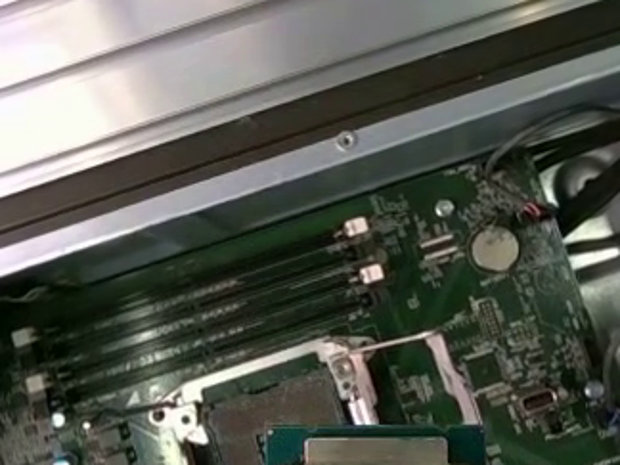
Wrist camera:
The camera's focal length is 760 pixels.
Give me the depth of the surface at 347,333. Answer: around 12.9 inches
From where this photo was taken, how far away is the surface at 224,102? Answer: around 14.1 inches
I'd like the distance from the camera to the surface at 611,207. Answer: around 13.6 inches
